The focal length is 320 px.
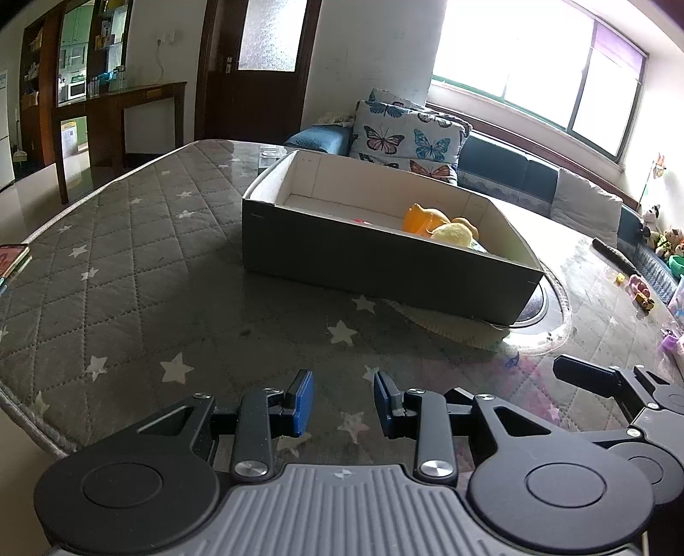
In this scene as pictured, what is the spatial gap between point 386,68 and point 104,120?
2.330 m

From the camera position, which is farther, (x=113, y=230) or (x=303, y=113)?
(x=303, y=113)

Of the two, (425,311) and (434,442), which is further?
(425,311)

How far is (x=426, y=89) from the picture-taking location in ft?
5.398

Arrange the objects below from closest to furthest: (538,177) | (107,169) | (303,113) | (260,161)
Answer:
1. (260,161)
2. (538,177)
3. (303,113)
4. (107,169)

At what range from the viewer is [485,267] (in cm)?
25.5

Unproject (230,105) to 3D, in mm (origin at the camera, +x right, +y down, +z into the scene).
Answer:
(-889, -1517, 2021)

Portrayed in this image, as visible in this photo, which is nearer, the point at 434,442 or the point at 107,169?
the point at 434,442

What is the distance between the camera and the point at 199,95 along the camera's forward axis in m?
1.836

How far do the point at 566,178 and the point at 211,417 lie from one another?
2.268 meters

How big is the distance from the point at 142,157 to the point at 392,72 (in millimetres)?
2124

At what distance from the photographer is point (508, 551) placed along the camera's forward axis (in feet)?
0.117

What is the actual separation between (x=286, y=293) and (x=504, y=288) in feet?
0.651

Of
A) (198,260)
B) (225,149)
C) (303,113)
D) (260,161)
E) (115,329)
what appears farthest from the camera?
(303,113)

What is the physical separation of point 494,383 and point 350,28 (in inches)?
84.82

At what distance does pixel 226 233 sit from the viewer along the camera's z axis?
1.100ft

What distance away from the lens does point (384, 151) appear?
1.555 meters

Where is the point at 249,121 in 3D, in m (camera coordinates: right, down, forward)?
(-0.726, -1.372, 2.074)

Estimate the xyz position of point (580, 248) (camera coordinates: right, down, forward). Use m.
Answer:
(0.519, -0.115, 0.554)

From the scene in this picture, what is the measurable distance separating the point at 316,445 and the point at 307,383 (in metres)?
0.074

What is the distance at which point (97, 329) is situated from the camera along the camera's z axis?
200 mm

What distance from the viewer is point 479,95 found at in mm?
2010

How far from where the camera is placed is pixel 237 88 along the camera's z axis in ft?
6.362
